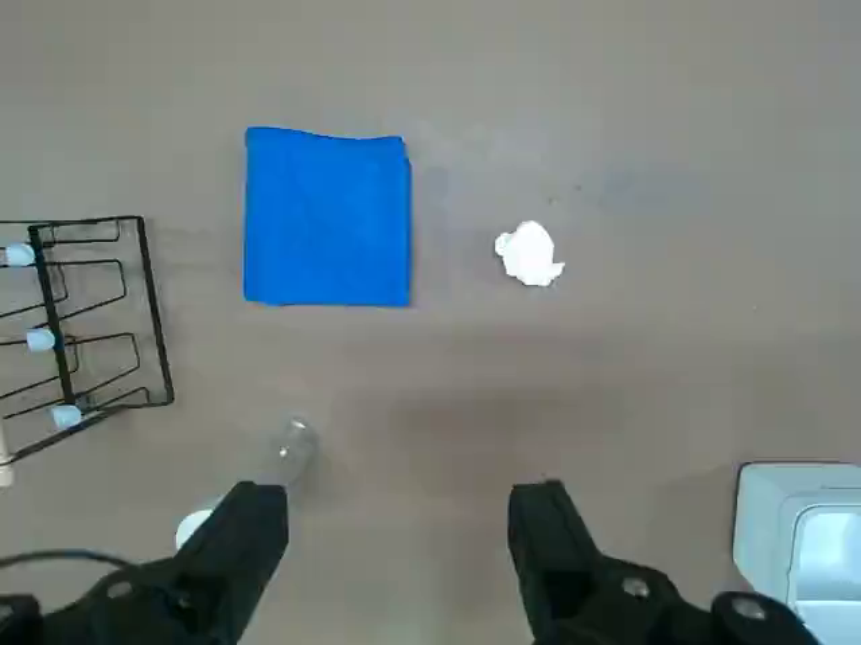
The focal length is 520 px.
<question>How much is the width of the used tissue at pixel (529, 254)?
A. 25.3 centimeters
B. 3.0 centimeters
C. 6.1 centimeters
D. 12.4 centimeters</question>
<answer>C</answer>
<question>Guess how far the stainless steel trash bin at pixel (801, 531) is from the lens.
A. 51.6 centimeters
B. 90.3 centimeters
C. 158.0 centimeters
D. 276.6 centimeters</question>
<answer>A</answer>
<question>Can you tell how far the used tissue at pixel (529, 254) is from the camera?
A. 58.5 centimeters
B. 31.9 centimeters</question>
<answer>A</answer>
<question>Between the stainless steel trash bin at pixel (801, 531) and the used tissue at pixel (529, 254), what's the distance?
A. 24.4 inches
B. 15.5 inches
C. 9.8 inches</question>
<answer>B</answer>
